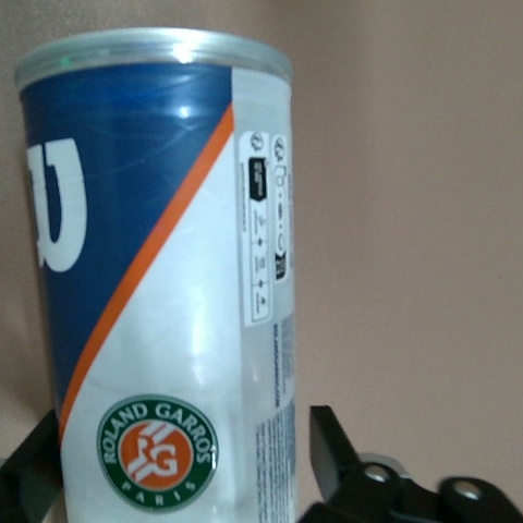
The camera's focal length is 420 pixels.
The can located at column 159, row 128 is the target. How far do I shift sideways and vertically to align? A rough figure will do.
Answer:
0 cm left, then 10 cm up
